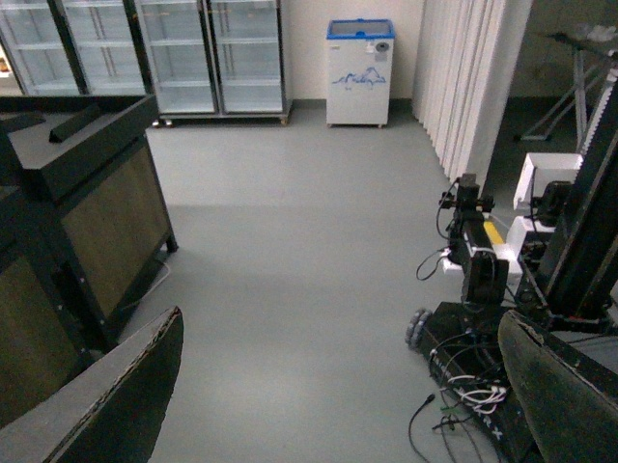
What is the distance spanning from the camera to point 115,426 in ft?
0.234

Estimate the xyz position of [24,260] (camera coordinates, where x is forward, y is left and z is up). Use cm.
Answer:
(99.3, 74.2, -6.5)

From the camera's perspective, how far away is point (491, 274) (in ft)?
3.167

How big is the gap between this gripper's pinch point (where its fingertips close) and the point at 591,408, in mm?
55

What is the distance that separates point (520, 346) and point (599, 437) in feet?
0.077

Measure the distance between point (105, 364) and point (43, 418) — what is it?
13 millimetres

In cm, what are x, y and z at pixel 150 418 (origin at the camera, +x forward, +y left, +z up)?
(8.3, 3.5, -4.0)

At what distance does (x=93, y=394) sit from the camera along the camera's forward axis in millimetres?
68

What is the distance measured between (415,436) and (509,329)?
1.082m

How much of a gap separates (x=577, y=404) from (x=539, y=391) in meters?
0.010

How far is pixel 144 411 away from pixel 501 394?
1.045 meters

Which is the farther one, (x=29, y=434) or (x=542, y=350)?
(x=542, y=350)

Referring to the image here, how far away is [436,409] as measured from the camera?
109.1cm

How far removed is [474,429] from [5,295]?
49.44 inches

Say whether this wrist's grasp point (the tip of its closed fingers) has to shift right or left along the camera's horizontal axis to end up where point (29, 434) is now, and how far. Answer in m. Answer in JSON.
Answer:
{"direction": "left", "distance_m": 0.052}

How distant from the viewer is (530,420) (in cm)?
8.9

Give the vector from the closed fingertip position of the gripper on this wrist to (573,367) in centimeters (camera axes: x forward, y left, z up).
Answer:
(-2.3, -4.5, -0.4)

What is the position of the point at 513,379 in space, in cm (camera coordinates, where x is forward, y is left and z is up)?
(9.4, -5.1, -3.6)

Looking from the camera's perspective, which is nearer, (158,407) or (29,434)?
(29,434)

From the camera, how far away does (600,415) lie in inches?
2.76

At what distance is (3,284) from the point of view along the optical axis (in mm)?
939

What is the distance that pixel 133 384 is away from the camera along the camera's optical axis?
0.076m

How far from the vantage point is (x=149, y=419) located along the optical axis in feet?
0.273
